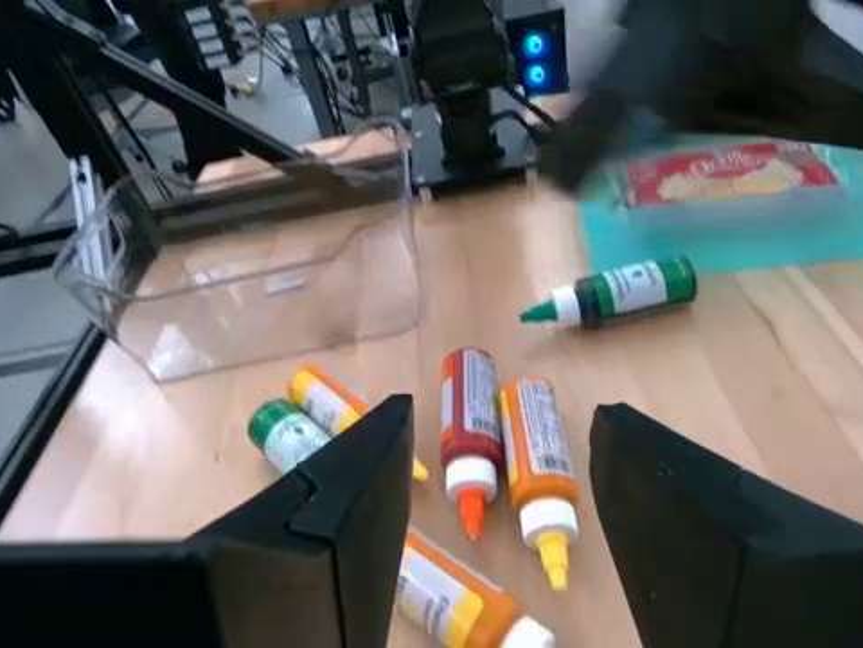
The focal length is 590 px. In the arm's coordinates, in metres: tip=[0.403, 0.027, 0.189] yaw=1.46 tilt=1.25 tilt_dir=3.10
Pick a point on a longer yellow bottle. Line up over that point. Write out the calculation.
Longer yellow bottle: pixel (452, 602)
Where the gripper would land: below the picture
Error right in the picture ≈ -0.045 m
Error up in the picture ≈ 0.046 m
Picture right, in the arm's axes = (cos(yaw), sin(yaw)) = (cos(1.46), sin(1.46)) = (0.111, 0.994)
Picture up, in the arm's axes = (-sin(yaw), cos(yaw)) = (-0.994, 0.111)
Move = error right × picture right + error up × picture up = -0.045 × (0.111, 0.994) + 0.046 × (-0.994, 0.111) = (-0.051, -0.040) m
New position = tip + move = (0.403, 0.027) + (-0.051, -0.040) = (0.352, -0.013) m
Length of the move = √((-0.051)² + (-0.040)²) = 0.065 m
Lined up to begin with (within 0.02 m)? 0.065 ≥ 0.02, so no
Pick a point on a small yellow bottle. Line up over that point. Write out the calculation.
Small yellow bottle: pixel (329, 402)
Where the gripper would land: below the picture
Error right in the picture ≈ -0.122 m
Error up in the picture ≈ 0.174 m
Picture right, in the arm's axes = (cos(yaw), sin(yaw)) = (cos(1.46), sin(1.46)) = (0.111, 0.994)
Picture up, in the arm's axes = (-sin(yaw), cos(yaw)) = (-0.994, 0.111)
Move = error right × picture right + error up × picture up = -0.122 × (0.111, 0.994) + 0.174 × (-0.994, 0.111) = (-0.186, -0.102) m
New position = tip + move = (0.403, 0.027) + (-0.186, -0.102) = (0.217, -0.075) m
Length of the move = √((-0.186)² + (-0.102)²) = 0.212 m
Lined up to begin with (within 0.02 m)? 0.212 ≥ 0.02, so no
